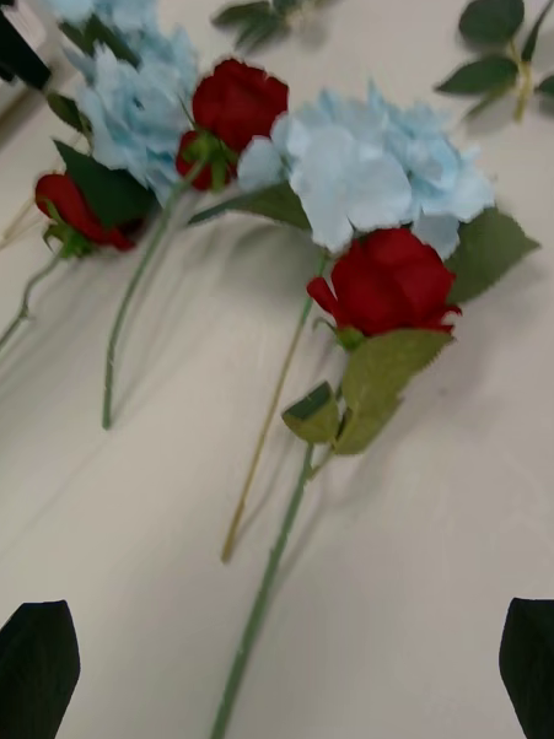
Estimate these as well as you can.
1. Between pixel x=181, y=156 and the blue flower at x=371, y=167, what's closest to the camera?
the blue flower at x=371, y=167
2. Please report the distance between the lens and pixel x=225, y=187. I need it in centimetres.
42.4 centimetres
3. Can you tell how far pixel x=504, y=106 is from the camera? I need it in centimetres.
35.3 centimetres
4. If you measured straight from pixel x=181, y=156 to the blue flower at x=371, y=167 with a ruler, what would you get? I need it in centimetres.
21.1 centimetres
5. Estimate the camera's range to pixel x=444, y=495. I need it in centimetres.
27.0 centimetres
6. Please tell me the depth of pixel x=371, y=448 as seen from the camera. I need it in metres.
0.295 metres
